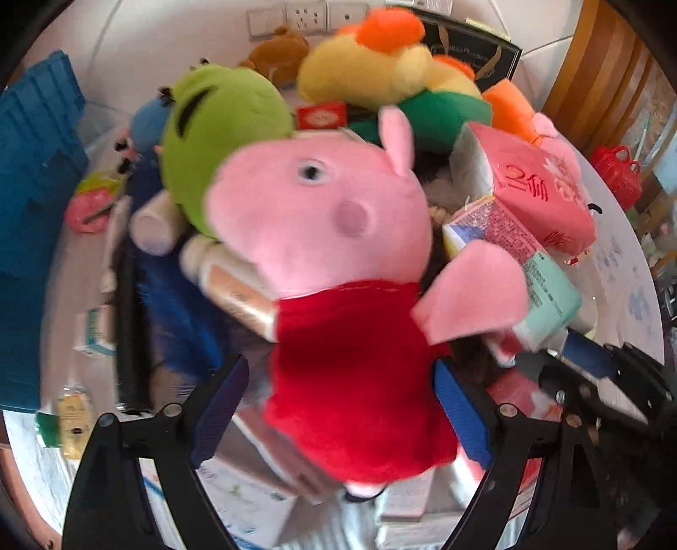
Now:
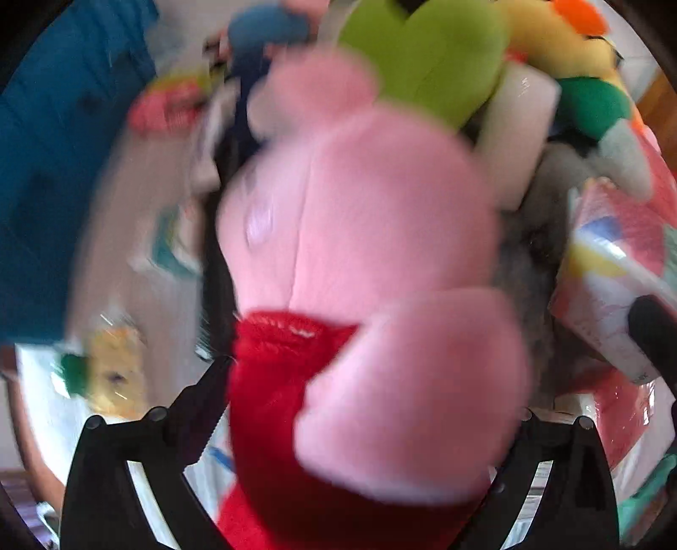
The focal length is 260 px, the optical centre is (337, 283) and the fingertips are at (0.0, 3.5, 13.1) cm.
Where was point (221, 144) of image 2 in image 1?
[118, 252]
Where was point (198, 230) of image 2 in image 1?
[111, 324]
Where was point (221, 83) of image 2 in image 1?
[124, 185]
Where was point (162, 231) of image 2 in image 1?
[91, 326]
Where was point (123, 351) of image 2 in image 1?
[79, 411]
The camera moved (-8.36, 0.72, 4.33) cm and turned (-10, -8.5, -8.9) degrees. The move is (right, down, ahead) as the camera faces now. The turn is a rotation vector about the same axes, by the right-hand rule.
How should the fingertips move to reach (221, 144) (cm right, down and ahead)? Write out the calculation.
Same point in image 1: (118, 252)
Lens distortion: too large to triangulate
Estimated depth ≈ 14.1 cm
Right of the camera ≈ -7.6 cm
Down from the camera ≈ -9.2 cm
Offset = (right, down, depth) − fingertips = (-7.6, -9.2, 14.1) − (0.0, 3.5, 13.1) = (-7.6, -12.7, 1.0) cm
Between the fingers? no
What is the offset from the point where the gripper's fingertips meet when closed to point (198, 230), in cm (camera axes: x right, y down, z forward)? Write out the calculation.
Same point in image 1: (111, 324)
Lens distortion: too large to triangulate
Estimated depth ≈ 13.9 cm
Right of the camera ≈ -8.4 cm
Down from the camera ≈ -3.2 cm
Offset = (right, down, depth) − fingertips = (-8.4, -3.2, 13.9) − (0.0, 3.5, 13.1) = (-8.4, -6.7, 0.8) cm
Between the fingers? no
